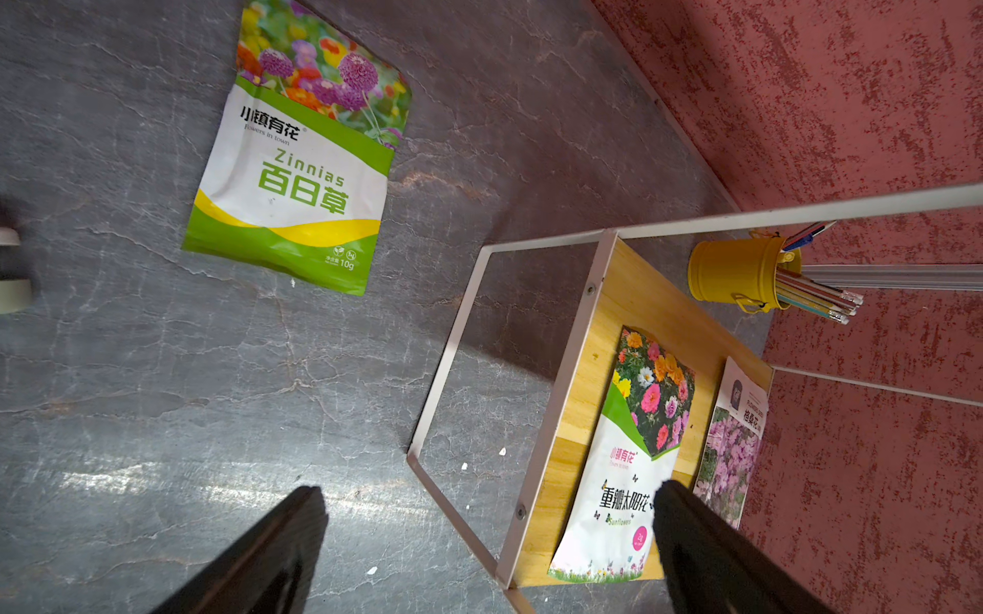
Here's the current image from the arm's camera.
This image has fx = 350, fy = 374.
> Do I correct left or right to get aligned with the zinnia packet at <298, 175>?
The side of the gripper that the zinnia packet at <298, 175> is on is the left.
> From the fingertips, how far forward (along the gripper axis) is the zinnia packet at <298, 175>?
The remaining forward travel before the fingers are even with the zinnia packet at <298, 175> is 8.0 inches.
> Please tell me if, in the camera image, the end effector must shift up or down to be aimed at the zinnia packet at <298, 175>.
To point right at the zinnia packet at <298, 175>, the image-frame shift for the gripper is up.
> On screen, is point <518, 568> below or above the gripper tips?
In the 2D image, point <518, 568> is below the gripper tips.
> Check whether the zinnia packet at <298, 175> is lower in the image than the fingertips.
No.
